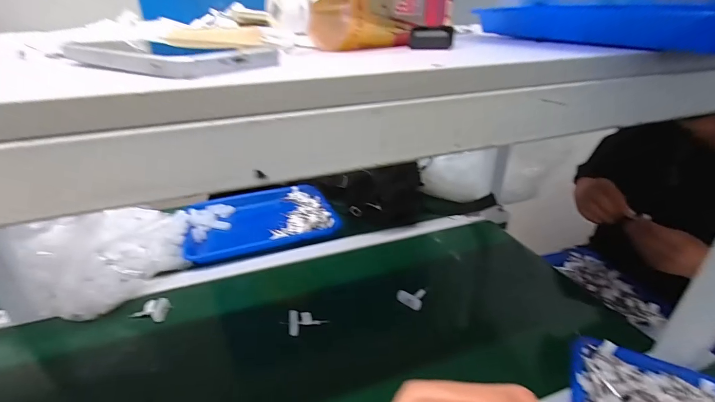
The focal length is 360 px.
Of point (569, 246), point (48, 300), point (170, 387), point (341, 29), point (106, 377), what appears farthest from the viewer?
point (569, 246)

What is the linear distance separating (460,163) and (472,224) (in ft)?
0.470

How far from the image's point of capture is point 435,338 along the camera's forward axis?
0.809 meters

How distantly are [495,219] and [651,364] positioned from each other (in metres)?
0.404

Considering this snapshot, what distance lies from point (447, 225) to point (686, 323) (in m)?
0.426

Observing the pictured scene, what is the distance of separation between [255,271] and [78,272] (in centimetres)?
28.8

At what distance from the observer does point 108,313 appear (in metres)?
0.594

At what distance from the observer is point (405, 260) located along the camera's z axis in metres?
0.791

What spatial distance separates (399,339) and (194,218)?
20.52 inches

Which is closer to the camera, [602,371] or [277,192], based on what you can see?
[602,371]

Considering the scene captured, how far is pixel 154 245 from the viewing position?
0.683 metres

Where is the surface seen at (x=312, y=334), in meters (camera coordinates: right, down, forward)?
(-0.085, 0.251, 0.675)

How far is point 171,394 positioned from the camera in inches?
29.57

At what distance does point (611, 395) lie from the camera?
1.410 feet

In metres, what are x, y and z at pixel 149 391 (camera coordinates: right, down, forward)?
(-0.422, 0.388, 0.731)

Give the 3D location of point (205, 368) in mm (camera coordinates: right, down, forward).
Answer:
(-328, 362, 778)

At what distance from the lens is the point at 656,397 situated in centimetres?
42.3

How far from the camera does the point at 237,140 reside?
20.2 cm

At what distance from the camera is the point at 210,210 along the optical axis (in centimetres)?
84.1

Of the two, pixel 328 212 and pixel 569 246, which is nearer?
pixel 328 212

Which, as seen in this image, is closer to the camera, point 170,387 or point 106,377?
point 106,377

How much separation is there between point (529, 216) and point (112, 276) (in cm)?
97.0

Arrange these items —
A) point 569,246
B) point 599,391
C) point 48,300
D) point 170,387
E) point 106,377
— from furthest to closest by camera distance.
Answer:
point 569,246 → point 170,387 → point 106,377 → point 48,300 → point 599,391
